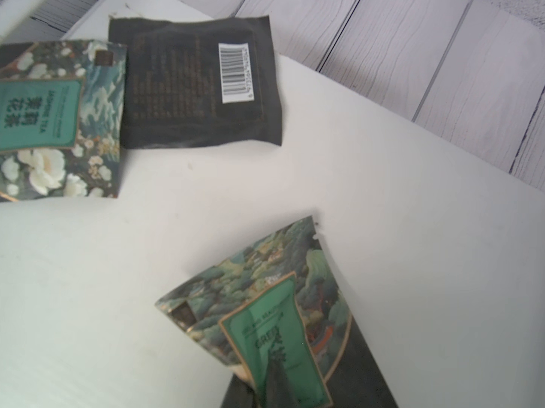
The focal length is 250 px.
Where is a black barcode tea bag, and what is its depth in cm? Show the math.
Pixel: (201, 84)
Opposite edges: (126, 83), (276, 80)
Span in pixels = √((276 − 126)² + (83 − 80)²) = 150 px
Real span ≈ 7.7 cm
Depth = focal length × real span ÷ span in pixels = 250 × 7.7 ÷ 150 = 12.8 cm
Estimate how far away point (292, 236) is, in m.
0.115
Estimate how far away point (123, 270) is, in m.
0.108
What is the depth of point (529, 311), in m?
0.120
